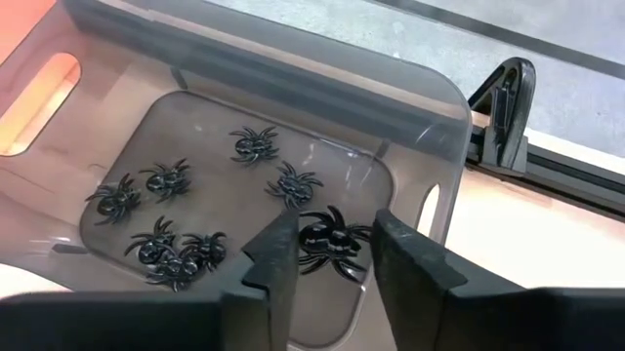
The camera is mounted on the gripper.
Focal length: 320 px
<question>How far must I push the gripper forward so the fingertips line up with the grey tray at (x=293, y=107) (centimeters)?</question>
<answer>I'd say 12.0 cm.</answer>
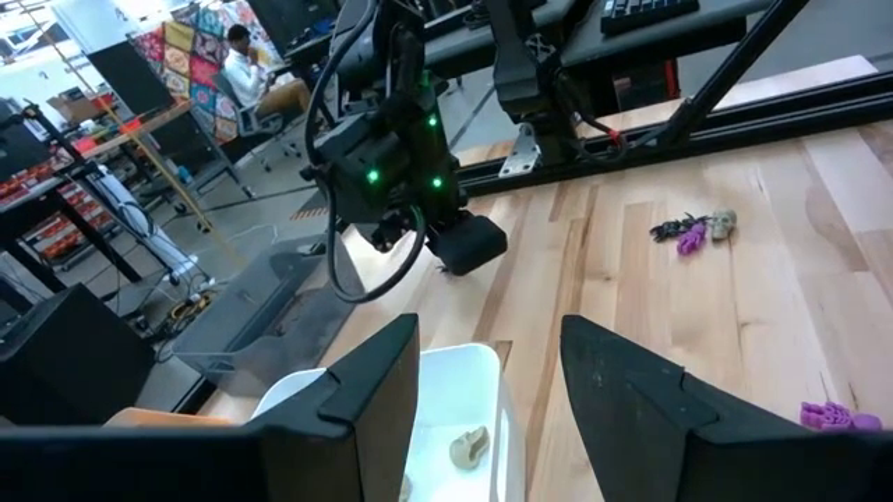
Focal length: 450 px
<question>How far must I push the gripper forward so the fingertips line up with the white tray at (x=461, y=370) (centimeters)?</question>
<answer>I'd say 17.6 cm.</answer>
